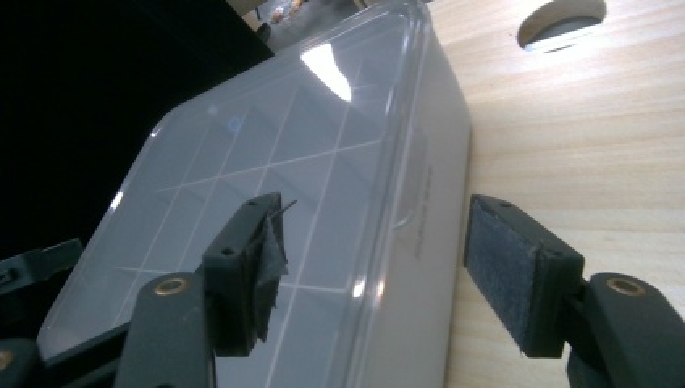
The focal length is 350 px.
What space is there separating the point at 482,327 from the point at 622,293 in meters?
0.12

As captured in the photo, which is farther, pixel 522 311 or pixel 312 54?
pixel 312 54

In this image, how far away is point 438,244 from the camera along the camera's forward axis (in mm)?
163

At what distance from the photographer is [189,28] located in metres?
1.28

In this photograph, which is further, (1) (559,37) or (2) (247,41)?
(2) (247,41)

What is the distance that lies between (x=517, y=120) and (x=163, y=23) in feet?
4.59

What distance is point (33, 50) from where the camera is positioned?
1.03 meters

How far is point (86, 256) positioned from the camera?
0.32 meters

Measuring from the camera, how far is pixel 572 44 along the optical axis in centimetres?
20.6

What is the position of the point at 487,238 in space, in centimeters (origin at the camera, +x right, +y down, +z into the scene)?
(3.8, 1.1, 9.2)

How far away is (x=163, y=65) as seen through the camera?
128.9 cm

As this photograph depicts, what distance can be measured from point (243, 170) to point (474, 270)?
20.8cm

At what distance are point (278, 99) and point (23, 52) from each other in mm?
1200

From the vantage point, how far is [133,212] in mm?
328

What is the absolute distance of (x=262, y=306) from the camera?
3.12 inches

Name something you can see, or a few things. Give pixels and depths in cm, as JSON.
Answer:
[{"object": "box wall", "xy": [420, 212], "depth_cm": 14.6}]

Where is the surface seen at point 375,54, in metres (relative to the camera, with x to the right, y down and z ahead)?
(0.021, -0.087, 0.217)

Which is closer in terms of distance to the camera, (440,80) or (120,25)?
(440,80)
